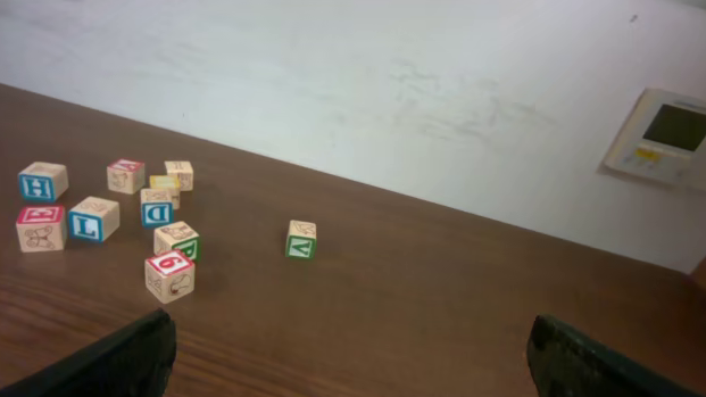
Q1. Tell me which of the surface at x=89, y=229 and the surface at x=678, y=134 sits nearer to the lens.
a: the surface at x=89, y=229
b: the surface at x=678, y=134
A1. a

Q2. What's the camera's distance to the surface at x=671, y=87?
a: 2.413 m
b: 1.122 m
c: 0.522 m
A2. c

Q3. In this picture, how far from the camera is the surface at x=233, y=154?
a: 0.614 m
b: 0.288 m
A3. a

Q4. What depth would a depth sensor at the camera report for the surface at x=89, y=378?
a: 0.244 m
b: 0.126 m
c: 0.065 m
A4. c

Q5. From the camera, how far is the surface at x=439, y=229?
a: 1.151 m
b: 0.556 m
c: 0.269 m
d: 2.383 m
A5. b

